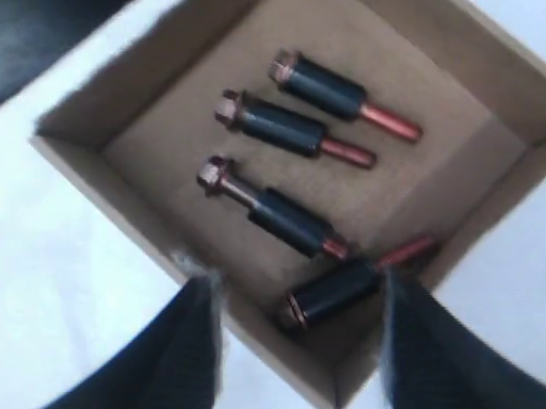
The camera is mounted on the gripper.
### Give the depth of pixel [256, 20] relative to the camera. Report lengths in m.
About 0.246 m.

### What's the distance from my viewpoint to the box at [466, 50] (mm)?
About 219 mm.

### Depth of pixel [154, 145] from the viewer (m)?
About 0.243 m.

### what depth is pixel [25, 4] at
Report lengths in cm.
About 24.6 cm.

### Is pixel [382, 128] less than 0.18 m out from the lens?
No.

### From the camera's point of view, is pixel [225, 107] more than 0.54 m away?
No.

